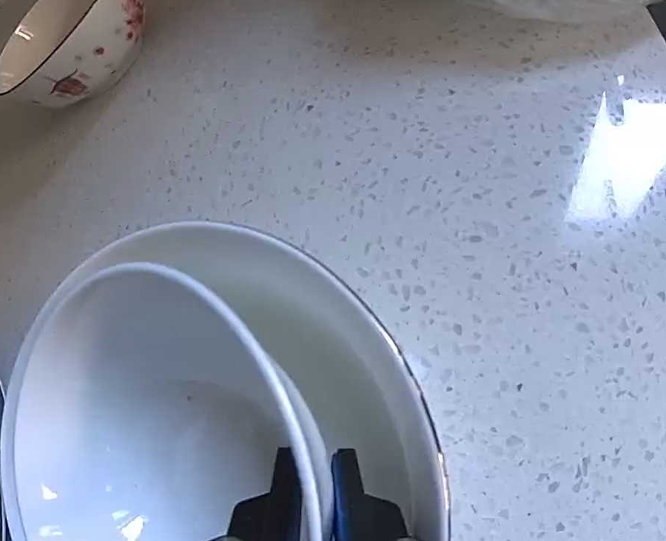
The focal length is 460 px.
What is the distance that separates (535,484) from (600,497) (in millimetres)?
23

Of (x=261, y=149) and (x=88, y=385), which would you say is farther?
(x=261, y=149)

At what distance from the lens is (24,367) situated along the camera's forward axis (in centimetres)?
12.7

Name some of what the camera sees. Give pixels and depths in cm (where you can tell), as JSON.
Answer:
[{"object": "inner bowl", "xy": [135, 425], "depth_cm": 14.8}, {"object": "speckled counter", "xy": [460, 168], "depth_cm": 15.6}, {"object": "larger outer bowl", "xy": [370, 366]}]

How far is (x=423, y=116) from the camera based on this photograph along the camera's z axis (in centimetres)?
16.6

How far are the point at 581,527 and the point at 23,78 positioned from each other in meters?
0.360

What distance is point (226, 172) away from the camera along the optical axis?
188mm

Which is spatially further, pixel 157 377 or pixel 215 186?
pixel 215 186

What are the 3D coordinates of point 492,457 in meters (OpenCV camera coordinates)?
(0.051, 0.057, 0.127)

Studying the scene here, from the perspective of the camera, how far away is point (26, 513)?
0.370ft

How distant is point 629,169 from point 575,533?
0.126 metres

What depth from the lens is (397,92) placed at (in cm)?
17.3

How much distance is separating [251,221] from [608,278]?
13.2 centimetres

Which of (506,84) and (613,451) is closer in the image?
(613,451)

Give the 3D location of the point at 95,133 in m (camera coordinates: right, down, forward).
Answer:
(-0.136, -0.085, 0.232)

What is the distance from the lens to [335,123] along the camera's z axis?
0.582 ft

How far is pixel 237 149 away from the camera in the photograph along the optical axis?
0.623 ft

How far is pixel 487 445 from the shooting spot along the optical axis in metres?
0.128
